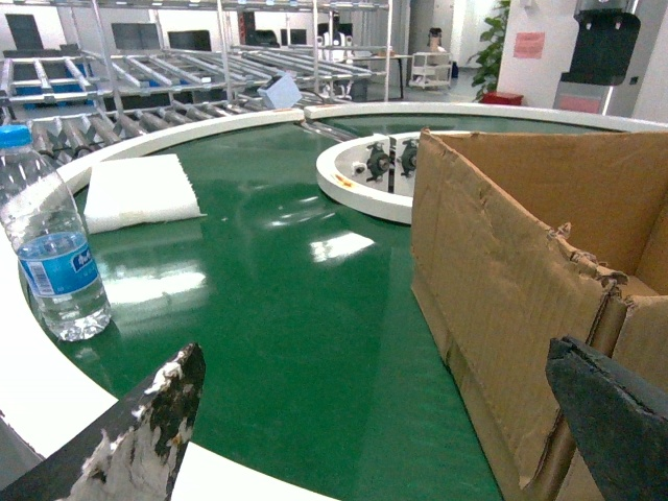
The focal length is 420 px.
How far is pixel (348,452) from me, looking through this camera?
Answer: 33.2 cm, roughly.
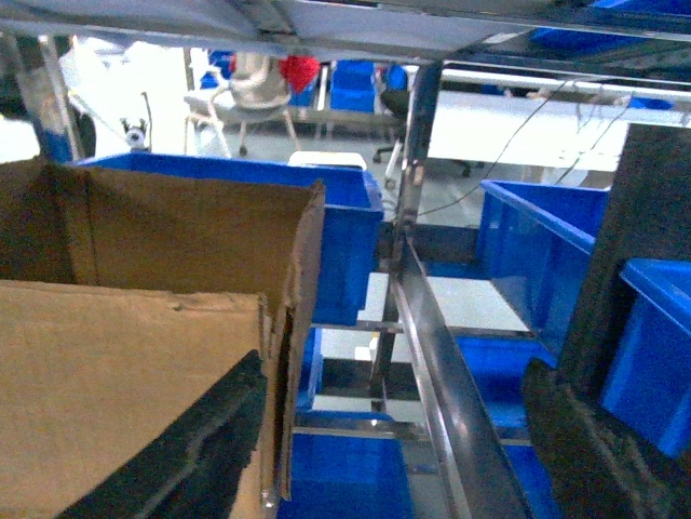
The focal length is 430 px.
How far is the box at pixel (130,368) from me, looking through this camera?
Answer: 22.2 cm, roughly.
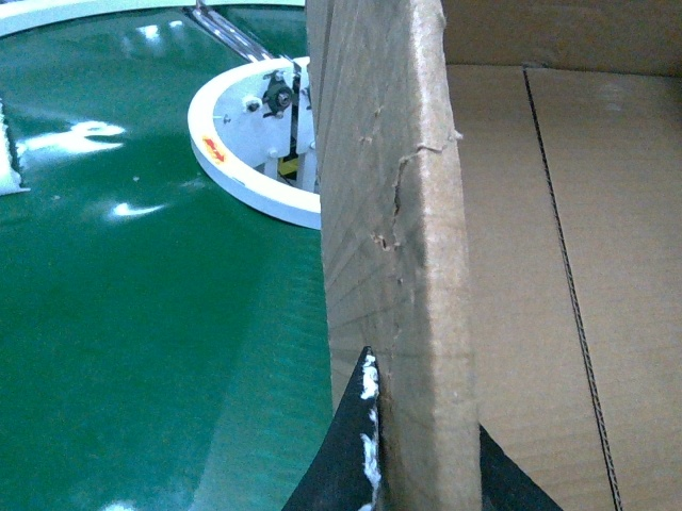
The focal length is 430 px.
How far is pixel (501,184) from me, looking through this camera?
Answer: 28.4 cm, roughly.
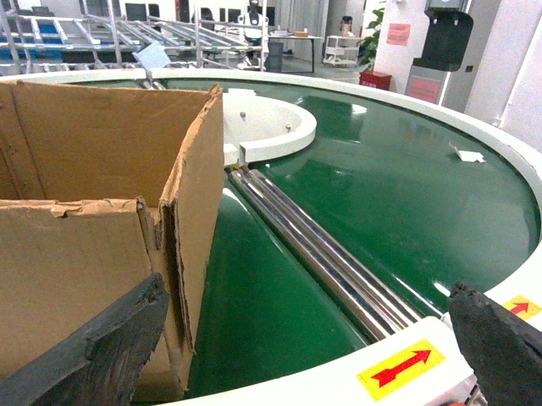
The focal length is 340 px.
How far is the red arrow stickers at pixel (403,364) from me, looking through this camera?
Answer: 28.1 cm, roughly.
